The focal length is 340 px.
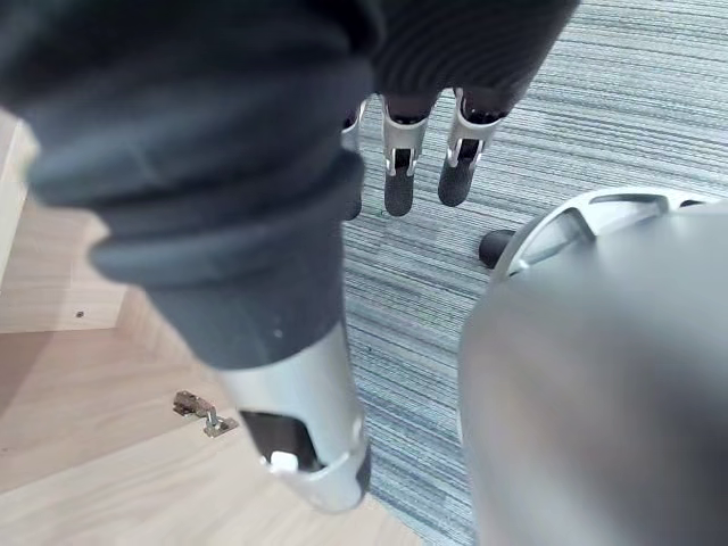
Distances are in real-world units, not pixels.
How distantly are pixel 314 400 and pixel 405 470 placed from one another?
60.7 cm

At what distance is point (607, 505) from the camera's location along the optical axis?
0.348ft

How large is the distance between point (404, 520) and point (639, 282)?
592mm

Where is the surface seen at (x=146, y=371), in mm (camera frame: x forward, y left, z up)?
(597, 358, -146)

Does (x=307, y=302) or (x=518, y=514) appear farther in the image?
(x=518, y=514)

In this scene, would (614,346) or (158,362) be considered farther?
(158,362)

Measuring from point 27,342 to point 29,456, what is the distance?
302 mm

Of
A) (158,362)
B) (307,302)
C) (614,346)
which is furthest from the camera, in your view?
(158,362)

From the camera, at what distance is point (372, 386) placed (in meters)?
0.621

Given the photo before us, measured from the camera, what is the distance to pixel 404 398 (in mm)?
601

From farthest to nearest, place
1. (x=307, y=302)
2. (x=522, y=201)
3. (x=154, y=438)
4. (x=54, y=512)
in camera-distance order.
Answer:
(x=522, y=201), (x=154, y=438), (x=54, y=512), (x=307, y=302)

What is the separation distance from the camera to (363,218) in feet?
2.115

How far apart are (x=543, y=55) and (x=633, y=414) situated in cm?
11.5

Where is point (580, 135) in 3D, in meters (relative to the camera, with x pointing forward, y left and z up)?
(0.534, -0.352, 0.234)

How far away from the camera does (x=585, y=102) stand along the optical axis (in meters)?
0.533

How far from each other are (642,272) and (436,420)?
484 millimetres

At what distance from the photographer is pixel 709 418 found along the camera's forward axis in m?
0.101

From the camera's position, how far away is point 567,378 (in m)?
0.142

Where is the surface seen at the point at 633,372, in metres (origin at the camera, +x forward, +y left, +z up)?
(0.124, -0.101, -0.031)

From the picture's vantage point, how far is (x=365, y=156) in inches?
25.64

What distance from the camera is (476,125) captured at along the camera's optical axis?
0.450 ft

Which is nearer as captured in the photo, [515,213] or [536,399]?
[536,399]

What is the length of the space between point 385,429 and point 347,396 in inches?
22.94
